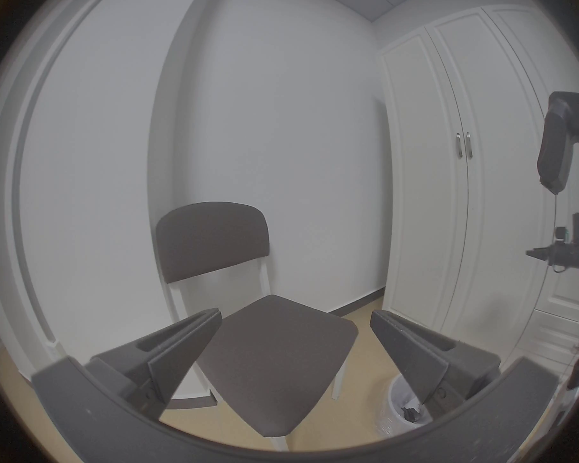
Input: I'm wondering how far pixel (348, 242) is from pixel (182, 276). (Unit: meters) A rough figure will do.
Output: Around 0.89 meters
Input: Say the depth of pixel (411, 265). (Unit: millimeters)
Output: Around 746 millimeters
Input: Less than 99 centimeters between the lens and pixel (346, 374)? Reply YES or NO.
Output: YES
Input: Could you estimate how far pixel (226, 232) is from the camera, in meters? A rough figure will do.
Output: Around 0.50 meters
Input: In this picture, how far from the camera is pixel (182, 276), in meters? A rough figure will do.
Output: Around 0.39 meters
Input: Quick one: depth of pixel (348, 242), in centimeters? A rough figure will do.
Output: Around 99 centimeters
